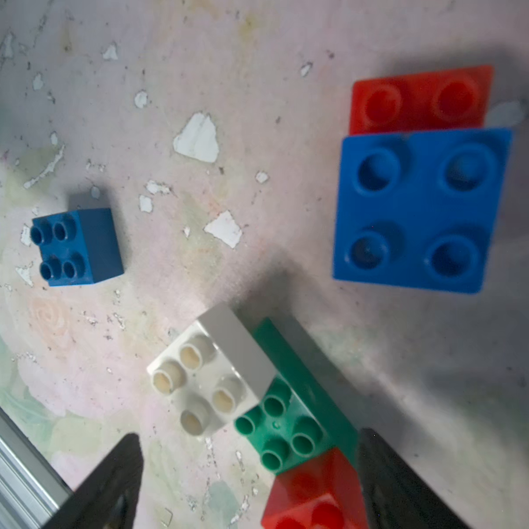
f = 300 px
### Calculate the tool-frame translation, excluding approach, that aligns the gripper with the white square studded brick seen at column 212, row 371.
left by 0.011 m, up by 0.013 m

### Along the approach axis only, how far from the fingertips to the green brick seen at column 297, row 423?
0.015 m

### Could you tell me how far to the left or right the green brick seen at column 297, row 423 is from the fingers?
right by 0.020 m

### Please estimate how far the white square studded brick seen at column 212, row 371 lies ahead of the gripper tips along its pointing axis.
0.015 m

